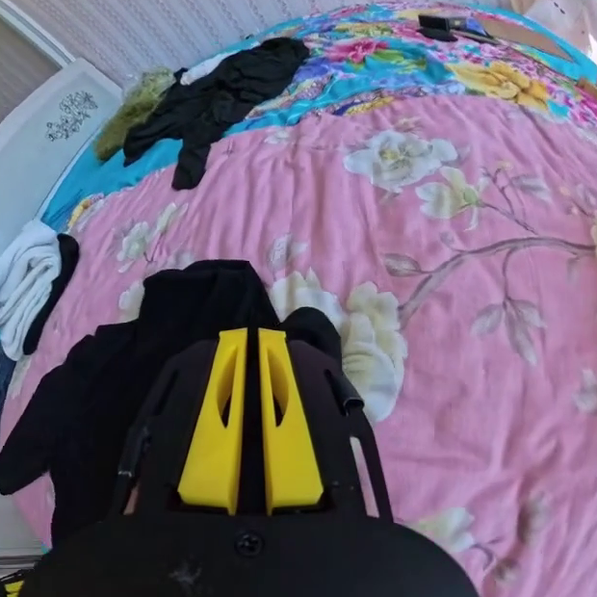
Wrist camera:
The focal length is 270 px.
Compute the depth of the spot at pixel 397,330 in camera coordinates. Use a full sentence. Measured from the camera, the spot at pixel 397,330 is 24 centimeters away.
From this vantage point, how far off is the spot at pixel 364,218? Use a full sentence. The spot at pixel 364,218 lies at roughly 29 centimeters from the camera.
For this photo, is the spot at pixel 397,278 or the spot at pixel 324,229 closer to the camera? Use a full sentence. From the camera's viewpoint, the closer of the spot at pixel 397,278 and the spot at pixel 324,229 is the spot at pixel 397,278.
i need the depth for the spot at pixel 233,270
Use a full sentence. The spot at pixel 233,270 has a depth from the camera of 31 centimeters.
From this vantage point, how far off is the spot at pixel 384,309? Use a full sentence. The distance from the camera to the spot at pixel 384,309 comes out to 25 centimeters.
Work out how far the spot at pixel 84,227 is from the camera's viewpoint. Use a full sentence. The camera is separated from the spot at pixel 84,227 by 58 centimeters.
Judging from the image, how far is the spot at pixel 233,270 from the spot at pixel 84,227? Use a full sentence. A straight line from the spot at pixel 233,270 to the spot at pixel 84,227 would be 59 centimeters long.
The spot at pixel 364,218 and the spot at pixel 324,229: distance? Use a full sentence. Going straight from the spot at pixel 364,218 to the spot at pixel 324,229 covers 5 centimeters.
